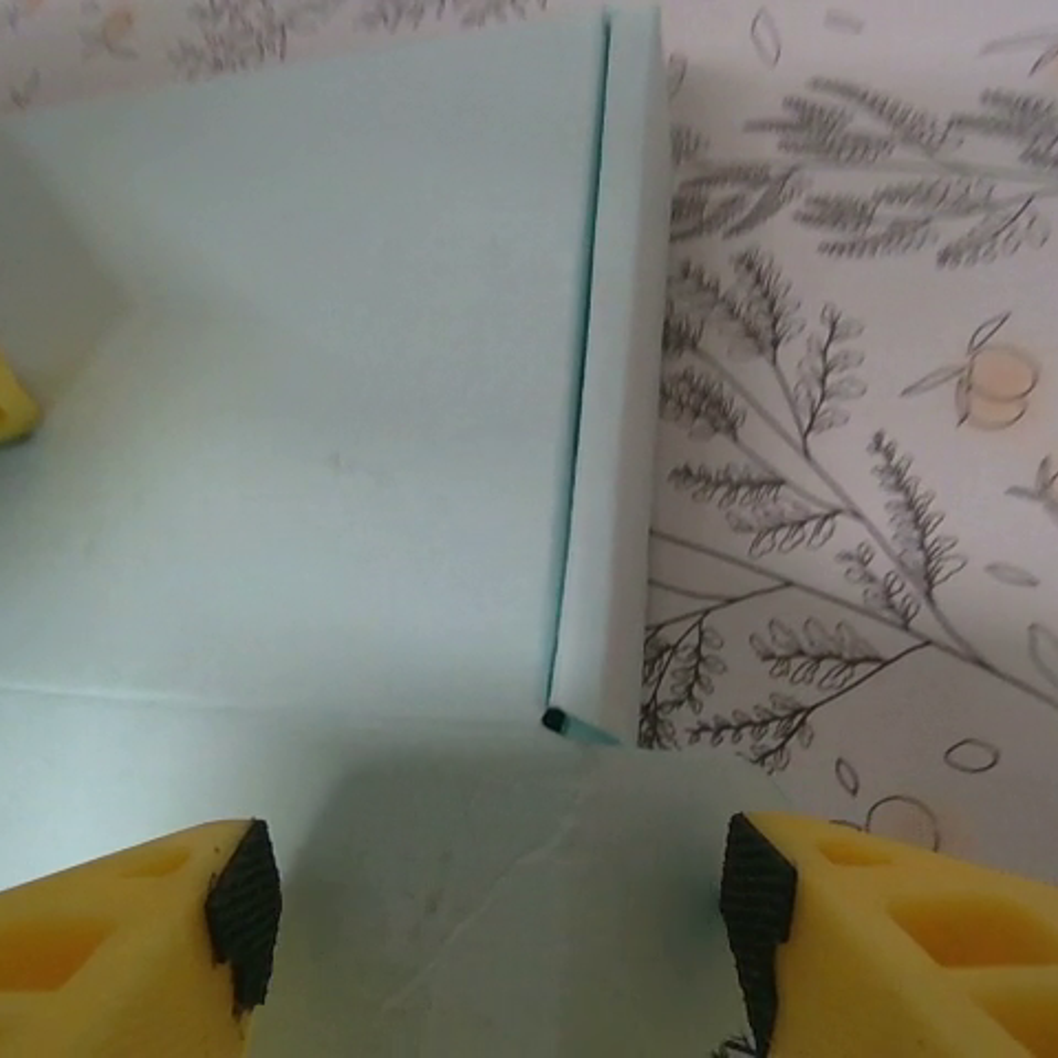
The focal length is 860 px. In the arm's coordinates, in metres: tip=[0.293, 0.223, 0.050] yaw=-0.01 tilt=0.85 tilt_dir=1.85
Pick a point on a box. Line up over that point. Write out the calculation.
Box: at (325, 314)
Spot straight below the gripper: (502, 856)
Error right in the image ≈ -0.022 m
Error up in the image ≈ 0.070 m
Image right, in the arm's axes = (cos(yaw), sin(yaw)) = (cos(-0.01), sin(-0.01)) = (1.000, -0.010)
Image up, in the arm's axes = (-sin(yaw), cos(yaw)) = (0.010, 1.000)
Move = error right × image right + error up × image up = -0.022 × (1.000, -0.010) + 0.070 × (0.010, 1.000) = (-0.021, 0.070) m
New position = tip + move = (0.293, 0.223) + (-0.021, 0.070) = (0.272, 0.293) m
Distance to move = √((-0.021)² + 0.070²) = 0.073 m
Already lined up (within 0.02 m)? 0.073 ≥ 0.02, so no
